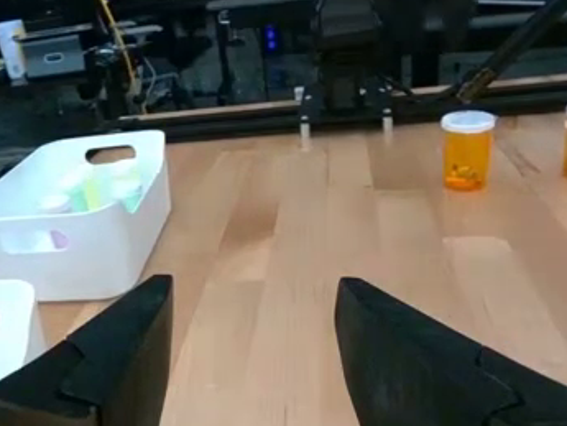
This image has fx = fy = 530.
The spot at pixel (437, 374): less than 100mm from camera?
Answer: Yes.
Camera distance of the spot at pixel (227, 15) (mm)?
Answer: About 1181mm.
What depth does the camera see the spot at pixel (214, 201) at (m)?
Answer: About 0.579m.
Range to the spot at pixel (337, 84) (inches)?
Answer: Depth: 28.4in.
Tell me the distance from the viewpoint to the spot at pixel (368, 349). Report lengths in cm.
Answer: The camera is 9.1cm from the spot at pixel (368, 349).
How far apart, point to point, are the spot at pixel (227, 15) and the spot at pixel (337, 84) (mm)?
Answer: Roughly 568mm in a straight line.
